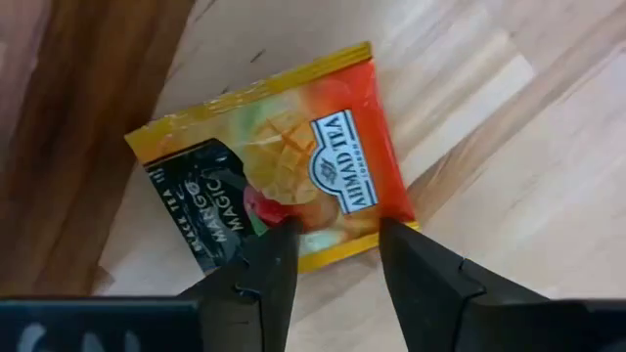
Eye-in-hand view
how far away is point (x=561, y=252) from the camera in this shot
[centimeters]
about 10.7 cm

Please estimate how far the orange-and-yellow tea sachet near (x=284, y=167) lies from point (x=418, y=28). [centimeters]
about 5.5 cm

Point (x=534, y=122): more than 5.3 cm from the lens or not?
yes

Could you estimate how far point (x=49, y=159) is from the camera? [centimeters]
about 9.5 cm

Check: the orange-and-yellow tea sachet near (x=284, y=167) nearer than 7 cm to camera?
no

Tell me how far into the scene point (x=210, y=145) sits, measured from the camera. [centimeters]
about 8.9 cm

